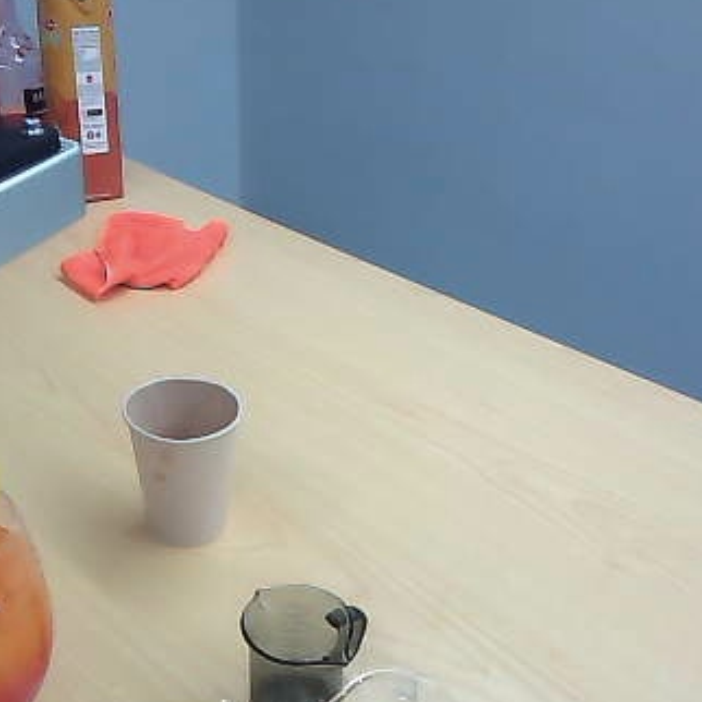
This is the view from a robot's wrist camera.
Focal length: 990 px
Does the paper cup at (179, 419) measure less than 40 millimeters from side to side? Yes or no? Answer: no
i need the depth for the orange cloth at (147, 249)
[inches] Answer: About 39.0 inches.
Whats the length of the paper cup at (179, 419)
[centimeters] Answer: Looks like 10.9 centimeters.
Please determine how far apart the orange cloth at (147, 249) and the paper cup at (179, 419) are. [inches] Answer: Around 15.0 inches.
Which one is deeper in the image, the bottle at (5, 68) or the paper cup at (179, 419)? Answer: the bottle
